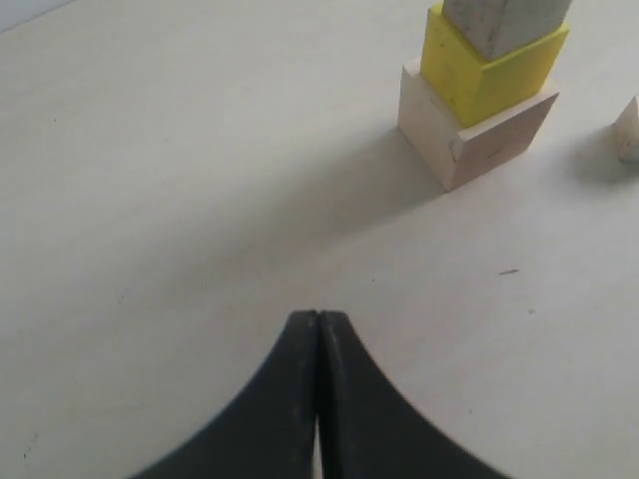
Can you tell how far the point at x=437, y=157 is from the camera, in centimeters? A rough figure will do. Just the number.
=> 39
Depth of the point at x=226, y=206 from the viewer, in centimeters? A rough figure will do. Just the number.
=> 42
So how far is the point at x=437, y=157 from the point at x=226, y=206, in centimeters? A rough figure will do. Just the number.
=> 18
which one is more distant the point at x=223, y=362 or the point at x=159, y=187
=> point at x=159, y=187
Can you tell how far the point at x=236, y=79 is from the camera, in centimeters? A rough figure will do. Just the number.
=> 48
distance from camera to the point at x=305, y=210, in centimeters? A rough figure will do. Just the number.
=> 41
